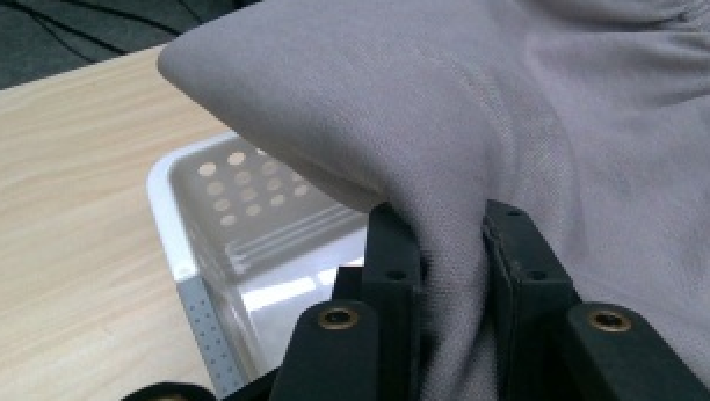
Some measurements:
Query: Between pixel (502,279) and pixel (103,117), how much farther out is the latter? Use meters. Leave out the unit.
Result: 0.284
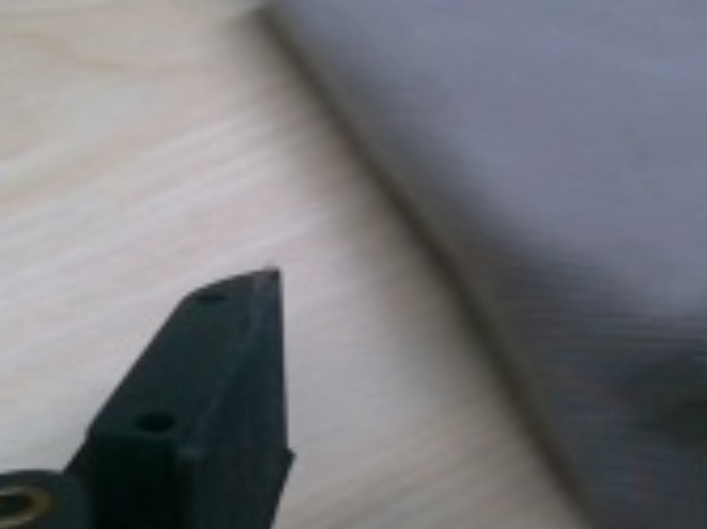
Query: Between pixel (556,488) and pixel (129,243), how much farther out is the latter? Use meters. Leave out the unit.
Result: 0.022
